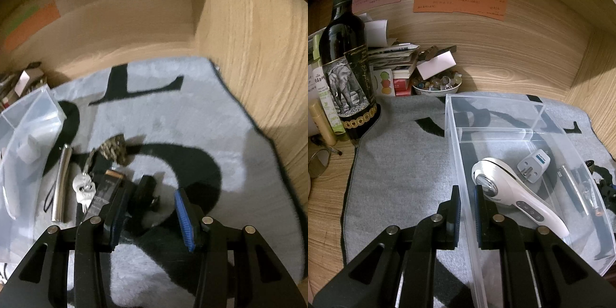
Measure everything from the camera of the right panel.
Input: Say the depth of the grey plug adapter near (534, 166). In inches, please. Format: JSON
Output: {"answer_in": 6.9}
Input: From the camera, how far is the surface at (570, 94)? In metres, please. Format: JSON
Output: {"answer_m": 0.390}
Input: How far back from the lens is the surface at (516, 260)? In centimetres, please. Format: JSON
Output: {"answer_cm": 4.6}
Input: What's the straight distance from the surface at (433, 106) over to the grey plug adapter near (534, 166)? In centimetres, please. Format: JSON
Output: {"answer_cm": 20.1}
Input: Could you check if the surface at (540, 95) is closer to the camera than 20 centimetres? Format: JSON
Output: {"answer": false}
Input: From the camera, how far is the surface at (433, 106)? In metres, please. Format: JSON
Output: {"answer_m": 0.259}
